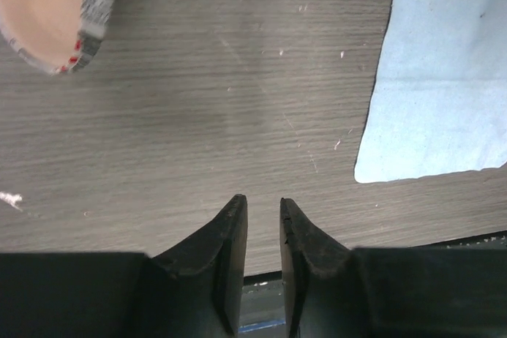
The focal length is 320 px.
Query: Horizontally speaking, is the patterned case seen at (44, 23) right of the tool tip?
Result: Nope
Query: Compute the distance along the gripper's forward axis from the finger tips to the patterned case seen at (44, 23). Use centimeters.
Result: 3.4cm
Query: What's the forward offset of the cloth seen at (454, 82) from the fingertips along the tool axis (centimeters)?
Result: 8.5cm
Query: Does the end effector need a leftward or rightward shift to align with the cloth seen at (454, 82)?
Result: Right
